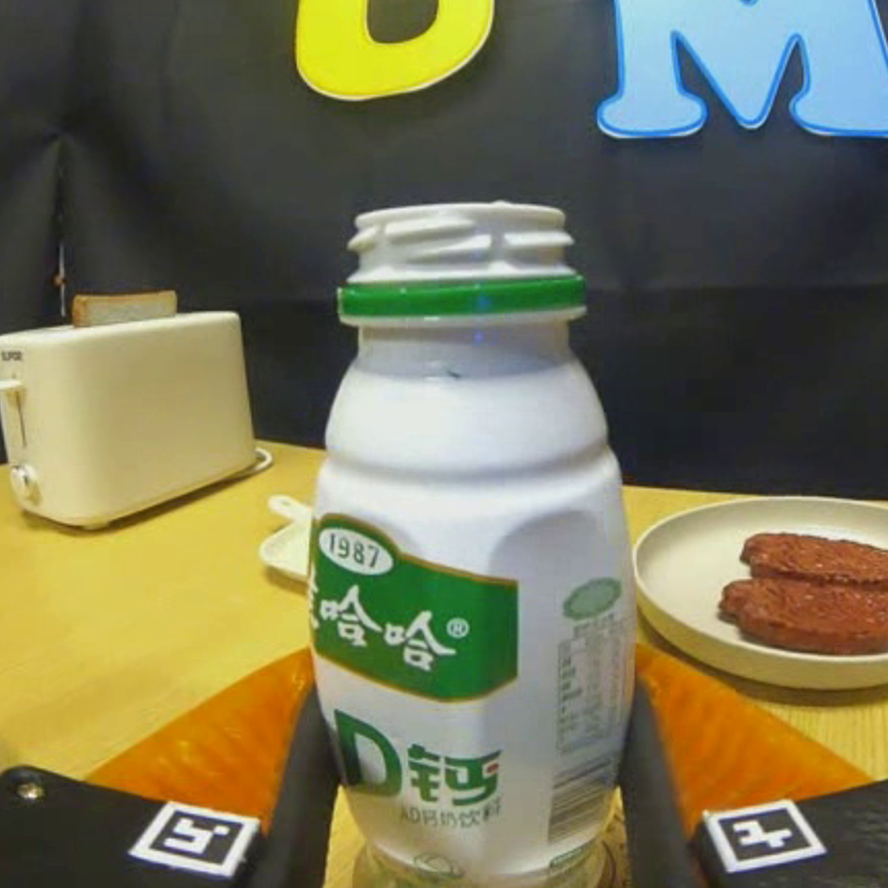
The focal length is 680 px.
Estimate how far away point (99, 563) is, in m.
0.42
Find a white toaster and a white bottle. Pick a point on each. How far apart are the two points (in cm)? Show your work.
White toaster: pixel (118, 396), depth ≈ 51.4 cm
White bottle: pixel (466, 571), depth ≈ 8.6 cm
Offset in the image plane ≈ 31.4 cm
Depth offset = 51.4 − 8.6 = 42.8 cm
Distance = √(offset in the image plane² + depth offset²) = √(31.4² + 42.8²) = 53.1 cm
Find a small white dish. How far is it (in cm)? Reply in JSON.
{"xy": [687, 551], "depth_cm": 39.6}
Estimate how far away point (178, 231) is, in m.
0.97
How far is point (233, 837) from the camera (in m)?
0.06
